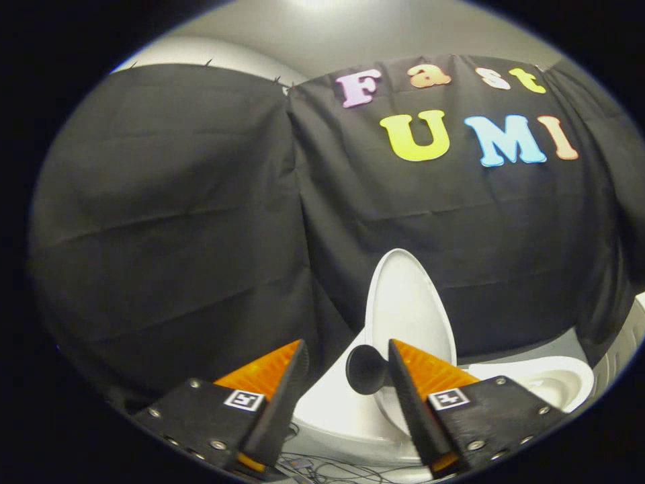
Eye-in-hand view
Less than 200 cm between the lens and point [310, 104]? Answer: yes
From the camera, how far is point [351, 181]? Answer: It's roughly 104.3 cm from the lens.
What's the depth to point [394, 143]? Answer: That's 95.2 cm.
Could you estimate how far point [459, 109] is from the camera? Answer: It's about 75.9 cm away.
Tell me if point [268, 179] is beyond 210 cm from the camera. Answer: no
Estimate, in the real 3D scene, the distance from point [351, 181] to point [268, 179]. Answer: approx 40.0 cm
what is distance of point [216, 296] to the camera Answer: Estimated at 69.4 cm.
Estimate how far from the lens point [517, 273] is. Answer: It's about 69.7 cm away.
